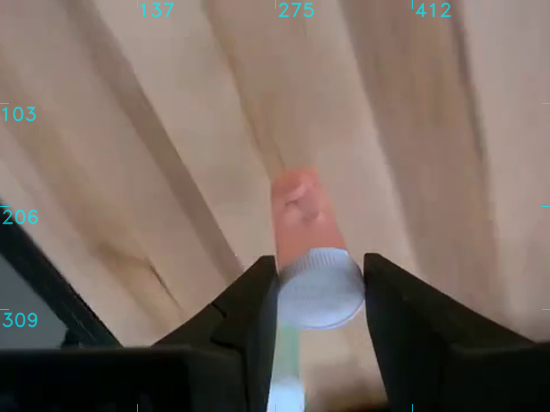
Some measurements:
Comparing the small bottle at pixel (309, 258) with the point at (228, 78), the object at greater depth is the point at (228, 78).
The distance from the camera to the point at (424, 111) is 16.1 cm.
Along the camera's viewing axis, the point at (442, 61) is 15.1 cm out.
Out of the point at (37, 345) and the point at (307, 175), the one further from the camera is the point at (37, 345).
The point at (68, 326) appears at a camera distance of 23.0 cm.
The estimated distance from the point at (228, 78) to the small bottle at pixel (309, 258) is 9.4 cm.
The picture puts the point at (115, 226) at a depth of 19.6 cm.
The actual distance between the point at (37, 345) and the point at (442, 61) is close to 28.1 cm.
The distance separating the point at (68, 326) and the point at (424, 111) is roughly 23.5 cm.
